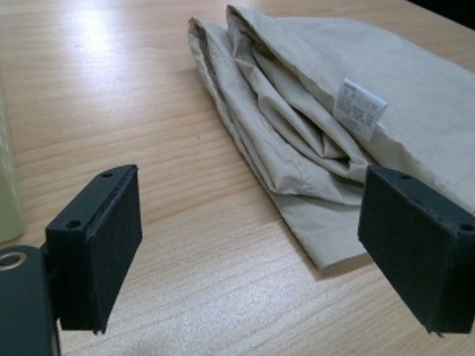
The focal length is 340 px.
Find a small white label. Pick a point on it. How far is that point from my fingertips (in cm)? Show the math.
Where the fingertips would meet: pixel (250, 188), depth ≈ 11.4 cm
Small white label: pixel (360, 106), depth ≈ 17.4 cm
Forward = object depth - fingertip depth = 17.4 - 11.4 = 6.0 cm
Right of the fingertips ≈ 6.1 cm
Down from the fingertips ≈ -3.8 cm
Distance = √(forward² + right² + down²) = √(6.0² + 6.1² + (-3.8)²) = 9.4 cm
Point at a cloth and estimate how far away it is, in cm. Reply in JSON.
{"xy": [459, 135], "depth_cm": 22.1}
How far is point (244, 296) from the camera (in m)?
0.143
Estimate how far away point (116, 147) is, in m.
0.202
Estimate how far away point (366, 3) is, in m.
0.467
